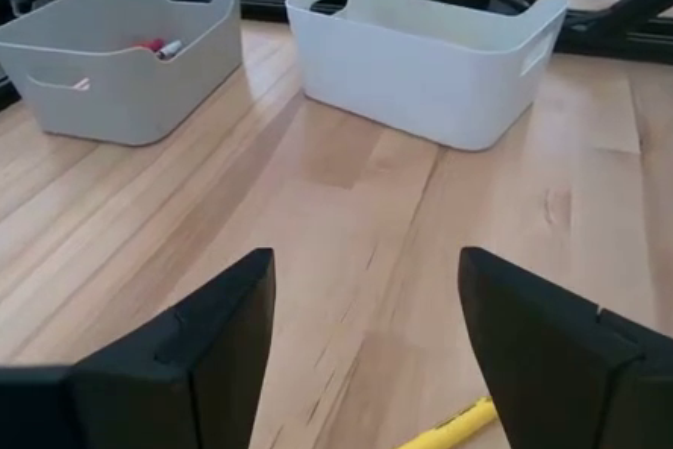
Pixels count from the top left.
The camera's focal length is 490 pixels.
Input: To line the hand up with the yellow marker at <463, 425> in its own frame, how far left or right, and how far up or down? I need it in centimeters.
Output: right: 4.7 cm, down: 10.8 cm
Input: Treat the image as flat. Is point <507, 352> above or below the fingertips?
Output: below
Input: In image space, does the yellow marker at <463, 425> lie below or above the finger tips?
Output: below
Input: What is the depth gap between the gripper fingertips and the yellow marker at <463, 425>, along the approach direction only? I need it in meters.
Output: around 0.062 m
